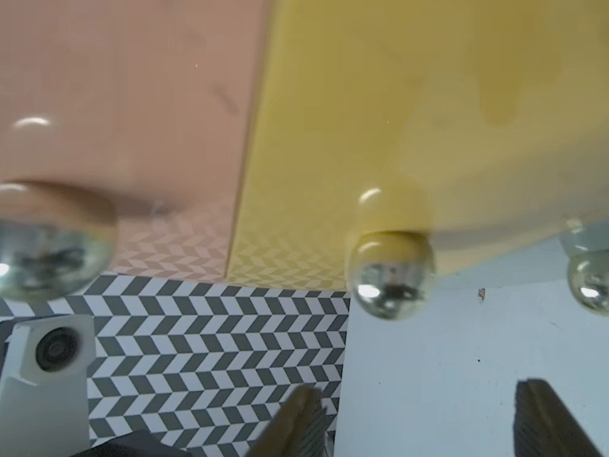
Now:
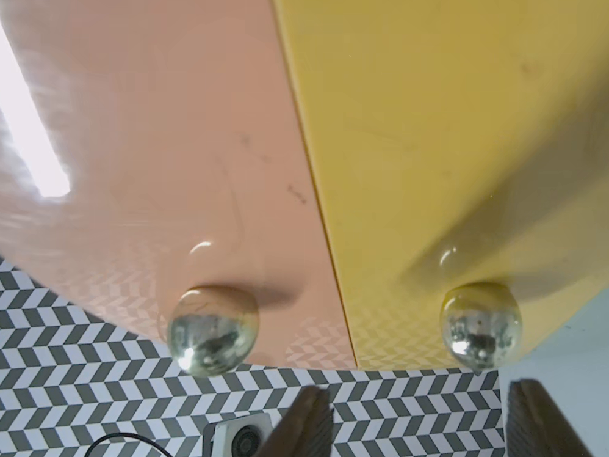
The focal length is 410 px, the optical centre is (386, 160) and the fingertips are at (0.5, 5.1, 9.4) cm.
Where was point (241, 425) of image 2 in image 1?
[51, 327]
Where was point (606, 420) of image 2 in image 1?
[446, 340]
